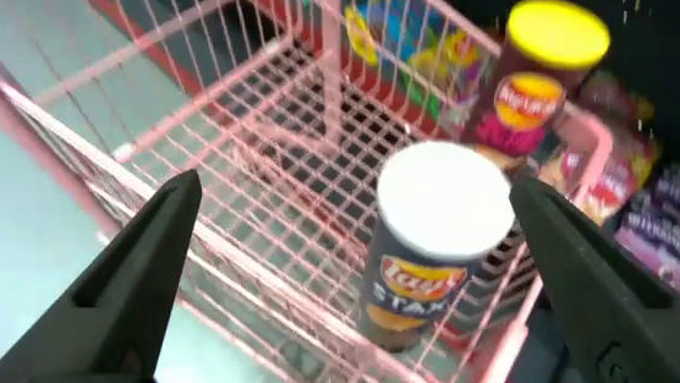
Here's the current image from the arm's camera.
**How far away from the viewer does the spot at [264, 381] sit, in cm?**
84.0 cm

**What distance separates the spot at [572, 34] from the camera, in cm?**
29.5 cm

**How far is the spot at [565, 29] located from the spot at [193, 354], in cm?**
86.6 cm

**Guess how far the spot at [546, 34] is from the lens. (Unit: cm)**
29.4 cm

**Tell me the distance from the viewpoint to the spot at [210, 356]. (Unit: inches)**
33.3 in

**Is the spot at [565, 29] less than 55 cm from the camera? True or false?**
true

